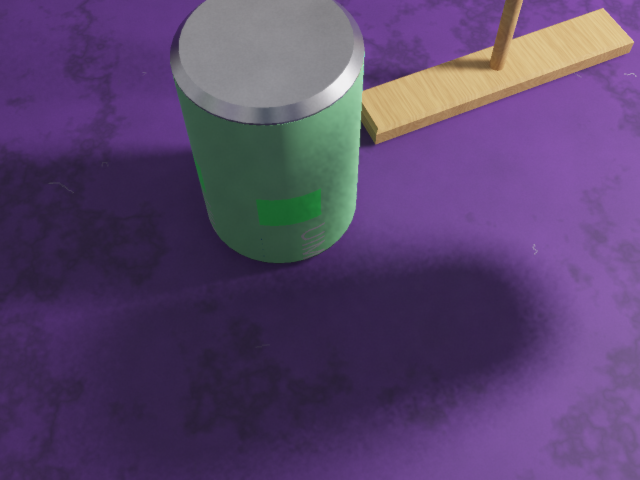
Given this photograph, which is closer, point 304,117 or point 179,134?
point 304,117

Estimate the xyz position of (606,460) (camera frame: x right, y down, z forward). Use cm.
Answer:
(11.8, 9.1, 30.9)

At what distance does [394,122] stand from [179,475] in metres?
0.20

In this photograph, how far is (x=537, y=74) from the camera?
1.327 ft

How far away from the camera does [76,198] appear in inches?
14.91

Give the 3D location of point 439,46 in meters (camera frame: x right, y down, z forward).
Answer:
(0.069, -0.111, 0.431)

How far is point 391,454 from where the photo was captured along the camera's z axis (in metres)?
0.31

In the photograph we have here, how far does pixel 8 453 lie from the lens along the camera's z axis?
31.3 centimetres

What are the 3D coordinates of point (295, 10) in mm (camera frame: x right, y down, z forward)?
(-9, -89, 290)

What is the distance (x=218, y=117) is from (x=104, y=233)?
0.13 m

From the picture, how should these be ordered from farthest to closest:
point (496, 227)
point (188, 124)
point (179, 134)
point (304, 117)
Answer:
1. point (179, 134)
2. point (496, 227)
3. point (188, 124)
4. point (304, 117)

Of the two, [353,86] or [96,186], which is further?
[96,186]

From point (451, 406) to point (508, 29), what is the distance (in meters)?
0.19

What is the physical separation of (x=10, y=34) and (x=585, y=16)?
1.092ft

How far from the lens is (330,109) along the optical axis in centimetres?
27.2

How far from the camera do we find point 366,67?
423 mm

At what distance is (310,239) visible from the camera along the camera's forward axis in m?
0.34

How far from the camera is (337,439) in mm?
314

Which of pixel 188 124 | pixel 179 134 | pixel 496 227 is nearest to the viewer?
pixel 188 124

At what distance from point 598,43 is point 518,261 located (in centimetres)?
14.5

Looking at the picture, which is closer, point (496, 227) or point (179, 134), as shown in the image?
point (496, 227)

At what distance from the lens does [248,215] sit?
320mm

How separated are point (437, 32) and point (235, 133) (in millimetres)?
208
